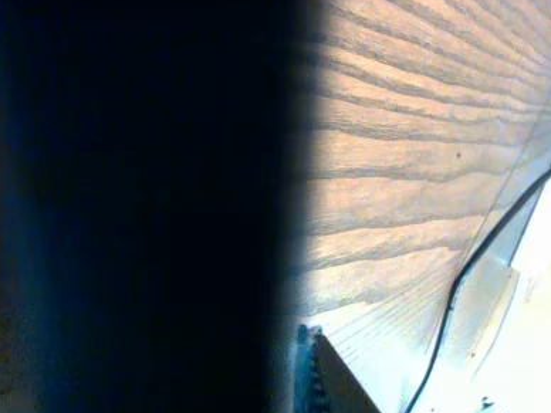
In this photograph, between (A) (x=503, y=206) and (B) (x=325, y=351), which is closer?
(B) (x=325, y=351)

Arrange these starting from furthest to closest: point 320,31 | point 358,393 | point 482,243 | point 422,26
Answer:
point 482,243
point 422,26
point 320,31
point 358,393

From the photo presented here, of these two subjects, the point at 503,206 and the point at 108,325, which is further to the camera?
the point at 503,206

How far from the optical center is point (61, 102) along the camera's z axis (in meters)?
0.060

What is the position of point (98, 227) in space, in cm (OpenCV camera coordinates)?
(-2.8, 0.3, 7.2)

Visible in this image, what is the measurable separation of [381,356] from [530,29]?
6.50 inches

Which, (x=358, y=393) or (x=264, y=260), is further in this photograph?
(x=264, y=260)

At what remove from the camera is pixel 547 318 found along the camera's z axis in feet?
2.479

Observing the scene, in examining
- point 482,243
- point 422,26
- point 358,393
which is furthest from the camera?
point 482,243

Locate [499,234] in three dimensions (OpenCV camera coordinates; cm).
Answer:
(16.1, 2.0, 33.6)

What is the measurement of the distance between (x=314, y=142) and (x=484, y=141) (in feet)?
0.467

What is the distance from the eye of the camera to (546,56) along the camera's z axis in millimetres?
245

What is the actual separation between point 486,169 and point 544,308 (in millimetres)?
638

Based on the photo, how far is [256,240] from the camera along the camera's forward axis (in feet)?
0.350

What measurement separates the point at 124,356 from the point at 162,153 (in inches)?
1.58

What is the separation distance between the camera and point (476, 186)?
239 millimetres

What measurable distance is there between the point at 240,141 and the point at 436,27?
80mm

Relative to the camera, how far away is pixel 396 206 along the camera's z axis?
0.164 m

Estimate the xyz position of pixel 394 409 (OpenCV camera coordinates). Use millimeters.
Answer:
(74, 126, 291)

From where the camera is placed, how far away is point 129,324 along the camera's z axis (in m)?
0.085

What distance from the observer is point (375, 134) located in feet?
0.425

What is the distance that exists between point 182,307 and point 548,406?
2.883ft

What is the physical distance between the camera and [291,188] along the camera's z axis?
0.109m
